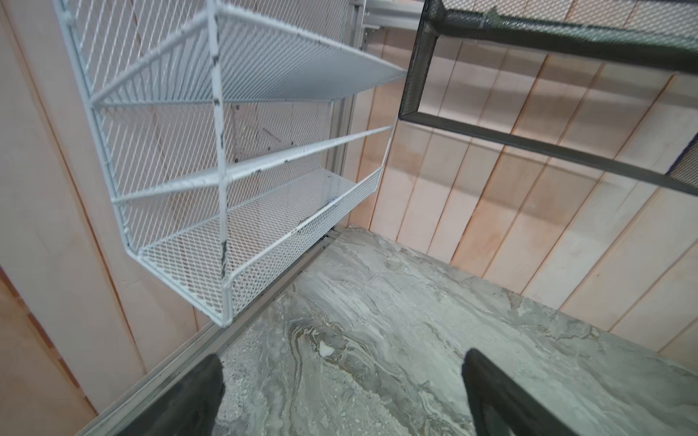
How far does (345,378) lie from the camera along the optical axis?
0.295 meters

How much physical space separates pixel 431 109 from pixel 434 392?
0.409 metres

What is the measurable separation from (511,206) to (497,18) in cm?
28.5

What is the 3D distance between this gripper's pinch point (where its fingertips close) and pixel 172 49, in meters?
0.143

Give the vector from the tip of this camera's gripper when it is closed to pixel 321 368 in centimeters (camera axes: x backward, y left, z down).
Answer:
(-20.7, 2.4, 11.5)

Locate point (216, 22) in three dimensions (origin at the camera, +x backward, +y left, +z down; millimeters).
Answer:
(-91, 47, -71)

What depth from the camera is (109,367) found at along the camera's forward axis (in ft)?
0.846

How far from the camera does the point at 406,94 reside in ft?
1.035

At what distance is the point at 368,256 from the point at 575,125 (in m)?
0.381

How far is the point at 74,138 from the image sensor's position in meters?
0.179

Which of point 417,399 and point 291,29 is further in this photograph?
point 417,399

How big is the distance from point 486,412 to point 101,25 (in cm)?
27.1

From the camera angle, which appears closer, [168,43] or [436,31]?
[168,43]

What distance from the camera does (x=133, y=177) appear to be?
19.7 centimetres

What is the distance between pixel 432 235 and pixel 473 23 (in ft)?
1.125

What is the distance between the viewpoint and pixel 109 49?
0.159 metres

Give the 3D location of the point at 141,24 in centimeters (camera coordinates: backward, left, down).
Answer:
(-17.4, 14.3, -13.4)

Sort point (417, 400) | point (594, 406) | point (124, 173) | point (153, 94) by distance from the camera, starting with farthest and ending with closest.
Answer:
1. point (594, 406)
2. point (417, 400)
3. point (124, 173)
4. point (153, 94)

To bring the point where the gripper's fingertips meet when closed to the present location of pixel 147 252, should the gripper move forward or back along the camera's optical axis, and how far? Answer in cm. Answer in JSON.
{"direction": "forward", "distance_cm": 12.5}

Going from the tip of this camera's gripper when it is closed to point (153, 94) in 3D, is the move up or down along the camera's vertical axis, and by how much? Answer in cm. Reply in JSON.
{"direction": "up", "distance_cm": 13.4}

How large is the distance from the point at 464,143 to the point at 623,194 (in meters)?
0.237

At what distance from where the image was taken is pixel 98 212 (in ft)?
0.675

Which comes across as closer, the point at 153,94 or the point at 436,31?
the point at 153,94

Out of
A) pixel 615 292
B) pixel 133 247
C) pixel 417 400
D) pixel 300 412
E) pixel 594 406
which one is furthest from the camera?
pixel 615 292

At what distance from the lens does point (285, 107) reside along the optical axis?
0.332m

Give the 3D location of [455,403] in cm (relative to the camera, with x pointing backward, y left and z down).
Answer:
(-29.2, -13.6, 20.0)

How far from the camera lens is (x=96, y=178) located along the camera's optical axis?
0.647 feet
